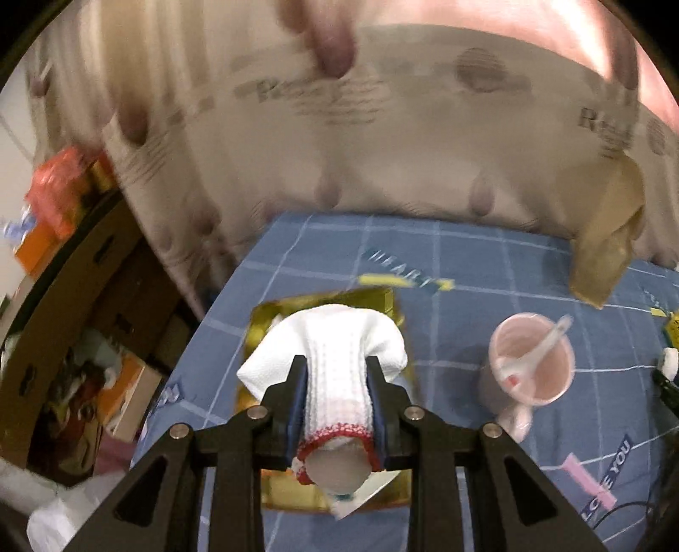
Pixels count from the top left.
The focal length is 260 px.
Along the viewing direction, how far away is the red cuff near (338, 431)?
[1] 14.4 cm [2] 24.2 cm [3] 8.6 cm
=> [3]
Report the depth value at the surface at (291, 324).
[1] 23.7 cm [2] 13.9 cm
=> [2]
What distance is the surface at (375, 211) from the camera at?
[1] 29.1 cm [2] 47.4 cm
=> [2]
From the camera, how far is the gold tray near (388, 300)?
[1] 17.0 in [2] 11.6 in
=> [2]
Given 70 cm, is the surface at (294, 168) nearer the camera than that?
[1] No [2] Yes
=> [2]
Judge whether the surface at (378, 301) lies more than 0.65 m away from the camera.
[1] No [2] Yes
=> [1]
